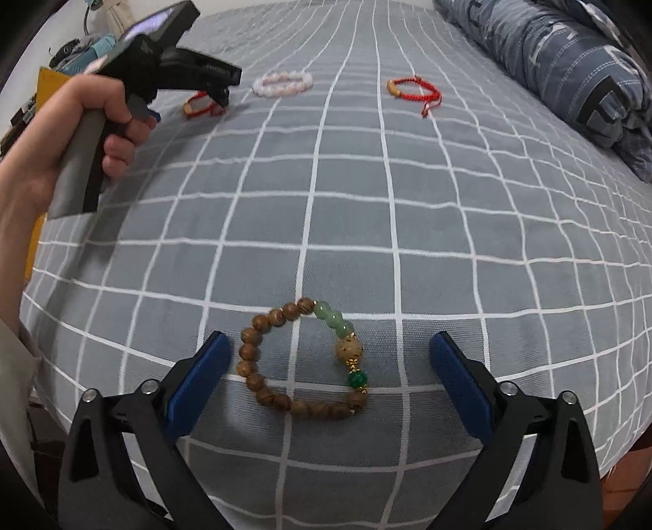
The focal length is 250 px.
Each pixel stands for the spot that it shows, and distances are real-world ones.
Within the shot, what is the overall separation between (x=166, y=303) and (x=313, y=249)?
3.64 inches

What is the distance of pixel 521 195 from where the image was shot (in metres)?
0.15

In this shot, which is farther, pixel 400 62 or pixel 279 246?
pixel 400 62

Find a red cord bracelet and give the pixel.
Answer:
(198, 107)

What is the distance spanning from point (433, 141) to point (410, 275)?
0.13m

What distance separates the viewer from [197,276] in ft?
0.43

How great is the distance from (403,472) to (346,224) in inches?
5.28

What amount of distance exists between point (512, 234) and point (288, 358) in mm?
161

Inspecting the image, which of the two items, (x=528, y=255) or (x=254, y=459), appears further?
(x=528, y=255)

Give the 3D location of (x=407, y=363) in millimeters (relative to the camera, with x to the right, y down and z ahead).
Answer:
(35, 45, 107)

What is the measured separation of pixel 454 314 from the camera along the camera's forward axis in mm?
119

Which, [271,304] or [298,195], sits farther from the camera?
[298,195]

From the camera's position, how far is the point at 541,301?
0.12 metres

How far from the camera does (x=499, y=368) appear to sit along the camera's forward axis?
103 millimetres

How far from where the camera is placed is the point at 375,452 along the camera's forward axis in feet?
0.28

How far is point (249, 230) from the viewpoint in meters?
0.14

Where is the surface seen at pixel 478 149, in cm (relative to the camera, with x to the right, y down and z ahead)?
(12.8, -10.3, 17.7)

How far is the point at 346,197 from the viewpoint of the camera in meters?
0.15
